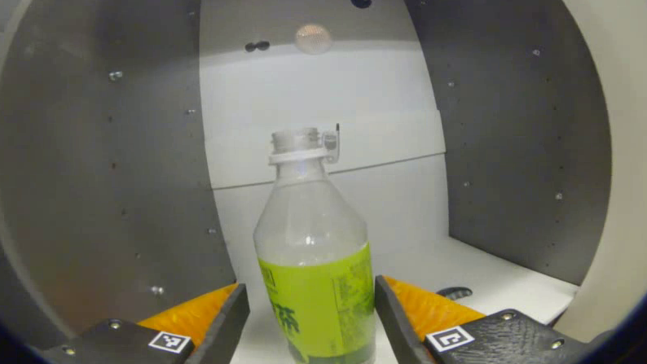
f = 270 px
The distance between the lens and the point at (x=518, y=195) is 0.262 metres.
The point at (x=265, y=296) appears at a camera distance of 0.343 metres.
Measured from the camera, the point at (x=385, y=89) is 0.392 metres away.
